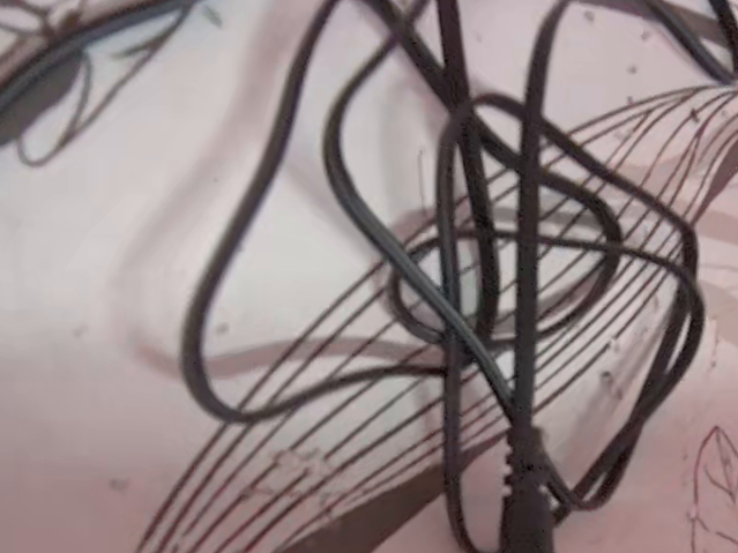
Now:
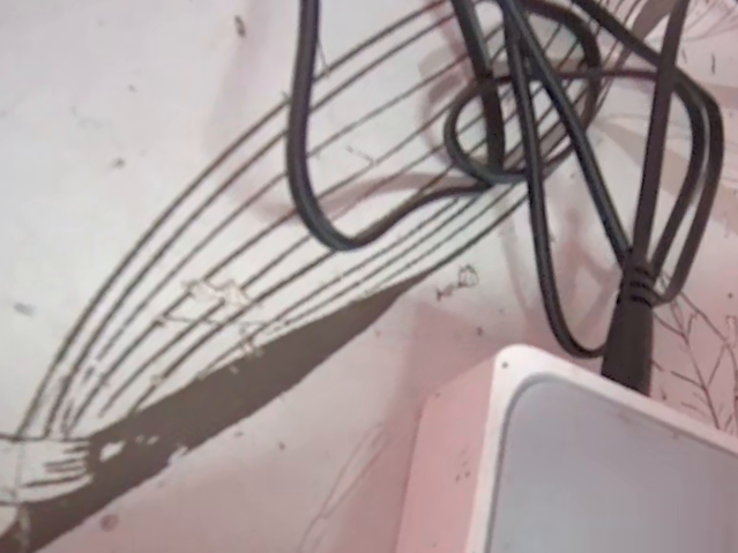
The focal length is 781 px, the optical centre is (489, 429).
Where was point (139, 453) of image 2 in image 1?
out of view
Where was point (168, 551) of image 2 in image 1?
out of view
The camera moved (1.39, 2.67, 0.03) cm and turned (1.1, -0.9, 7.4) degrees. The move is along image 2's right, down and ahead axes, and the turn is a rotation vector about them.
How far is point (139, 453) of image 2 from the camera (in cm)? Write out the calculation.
In image 1: out of view, so can't triangulate
Estimated depth ≈ 9.6 cm
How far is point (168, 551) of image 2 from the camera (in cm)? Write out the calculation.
In image 1: out of view, so can't triangulate
Estimated depth ≈ 9.6 cm
